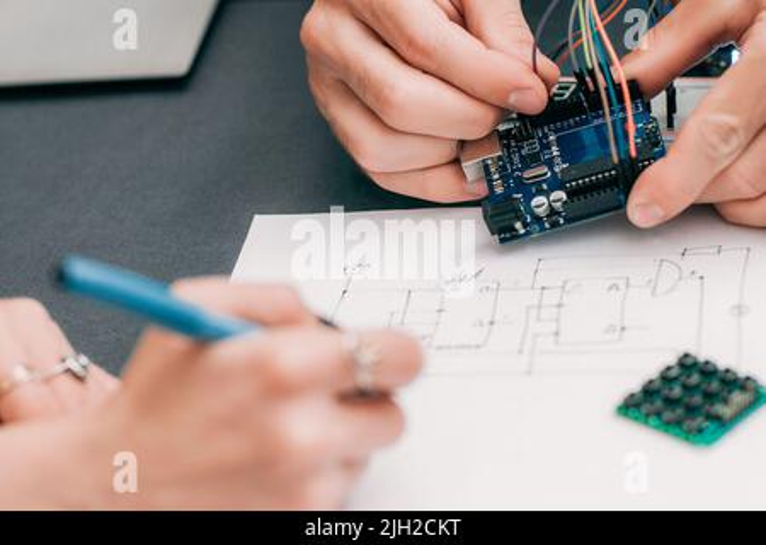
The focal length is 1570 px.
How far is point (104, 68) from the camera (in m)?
0.826
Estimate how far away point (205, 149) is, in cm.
75.8
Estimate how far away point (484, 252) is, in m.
0.633
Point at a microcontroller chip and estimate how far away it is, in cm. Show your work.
Position in the image: (560, 162)
Edges: (482, 201), (656, 120)
Apparent size = sqrt((656 - 482)^2 + (201 - 120)^2) = 192 px
Physical size: about 7.6 cm
Distance = focal length * physical size / apparent size = 1570 * 7.6 / 192 = 62.1 cm
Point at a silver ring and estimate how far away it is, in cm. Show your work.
Position in the image: (363, 363)
Edges: (353, 332), (370, 394)
Apparent size = sqrt((370 - 353)^2 + (394 - 332)^2) = 64 px
Physical size: about 1.9 cm
Distance = focal length * physical size / apparent size = 1570 * 1.9 / 64 = 46.6 cm
